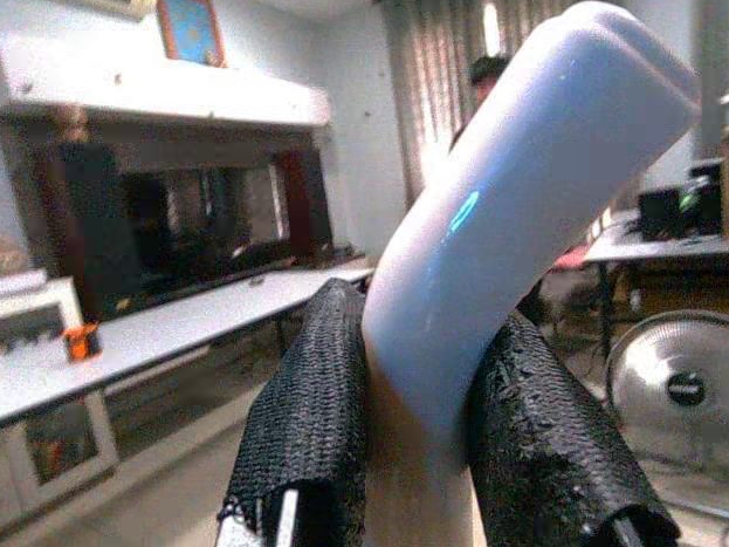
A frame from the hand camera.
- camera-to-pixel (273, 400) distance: 6.2 centimeters
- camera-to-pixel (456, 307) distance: 6.9 centimeters
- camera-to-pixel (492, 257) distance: 6.9 centimeters
